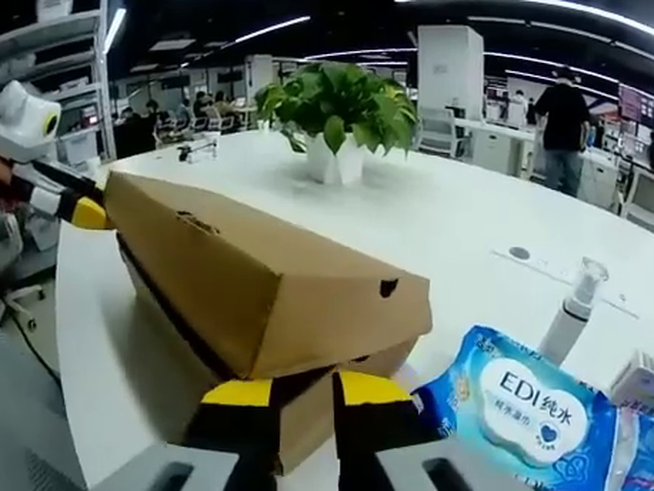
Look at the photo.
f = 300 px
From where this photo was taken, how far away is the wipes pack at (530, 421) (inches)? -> 5.8 in
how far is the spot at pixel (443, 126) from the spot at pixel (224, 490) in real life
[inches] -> 135.3 in
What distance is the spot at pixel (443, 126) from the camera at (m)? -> 2.929 m
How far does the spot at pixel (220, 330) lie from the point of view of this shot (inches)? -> 4.0 in
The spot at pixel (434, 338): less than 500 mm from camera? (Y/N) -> Y
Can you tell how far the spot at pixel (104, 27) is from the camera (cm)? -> 120.7 cm
